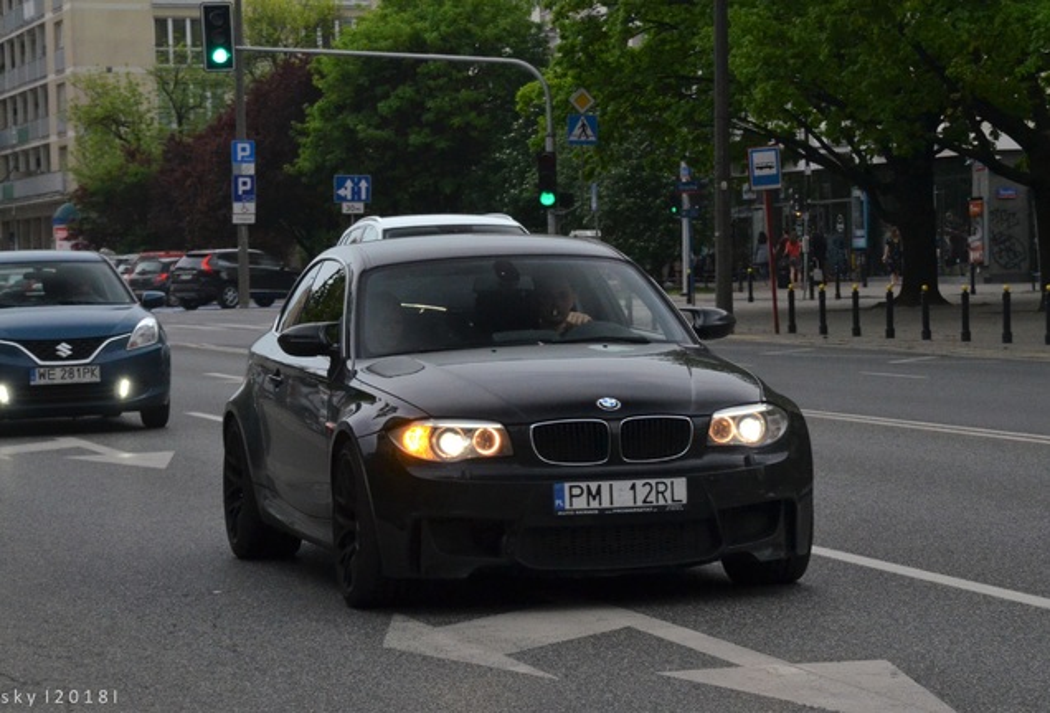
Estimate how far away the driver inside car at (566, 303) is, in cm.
967.2
